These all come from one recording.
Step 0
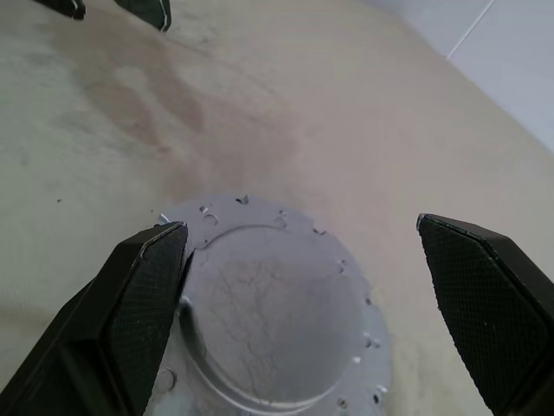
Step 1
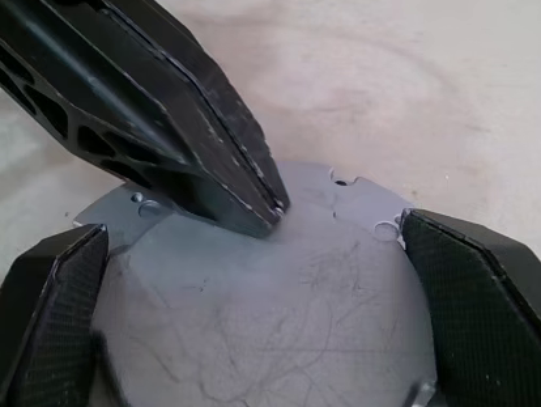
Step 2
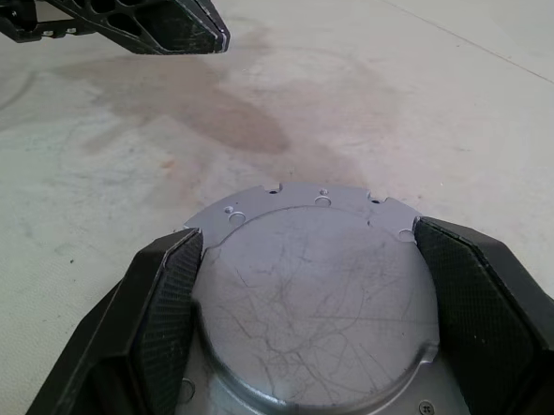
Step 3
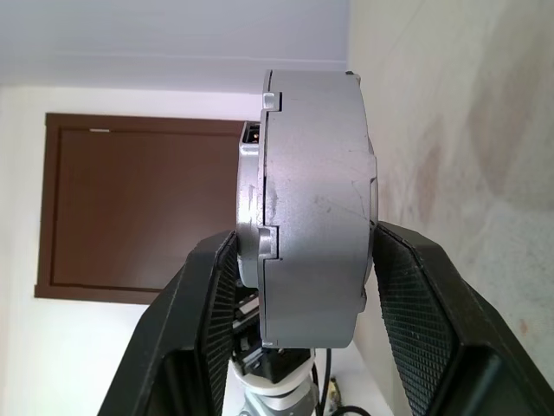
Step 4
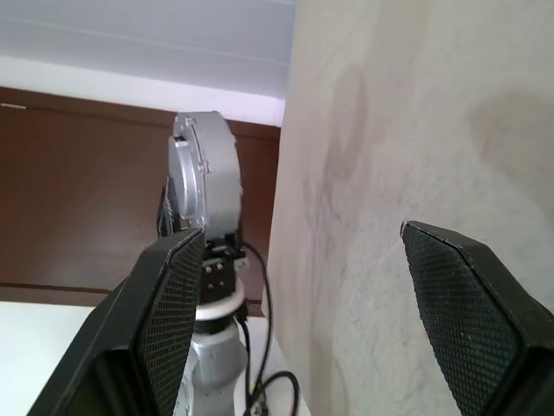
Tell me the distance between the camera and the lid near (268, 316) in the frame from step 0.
I'd estimate 93 millimeters.
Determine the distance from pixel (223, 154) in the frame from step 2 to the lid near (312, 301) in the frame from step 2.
~118 millimeters
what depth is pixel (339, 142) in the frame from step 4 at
Depth: 336 millimeters.
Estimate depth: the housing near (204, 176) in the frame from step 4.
211 millimeters, roughly.
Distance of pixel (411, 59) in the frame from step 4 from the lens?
Pixel (411, 59) in the frame from step 4 sits about 212 millimeters away.
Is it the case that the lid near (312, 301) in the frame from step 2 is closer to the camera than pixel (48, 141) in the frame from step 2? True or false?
True
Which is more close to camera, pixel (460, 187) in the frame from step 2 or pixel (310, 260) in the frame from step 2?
Pixel (310, 260) in the frame from step 2 is nearer.
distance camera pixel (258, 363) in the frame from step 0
It's about 85 millimeters away.
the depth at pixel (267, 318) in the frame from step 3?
Somewhere near 100 millimeters.
